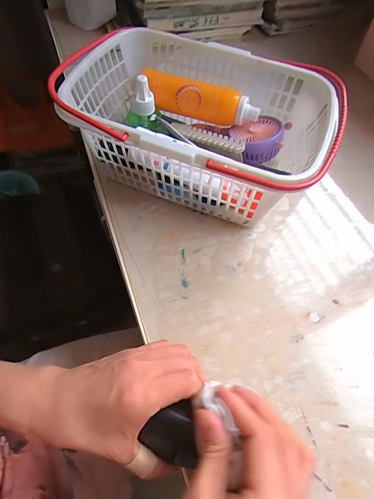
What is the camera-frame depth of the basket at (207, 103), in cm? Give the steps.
Opposite edges: (48, 86), (337, 154)
True size parallel to the image plane ≈ 36.1 cm
Size in the image = √((337 − 48)² + (154 − 86)²) = 297 px
Focal length ≈ 290 px
Depth = focal length × true size ÷ size in the image = 290 × 36.1 ÷ 297 = 35.2 cm
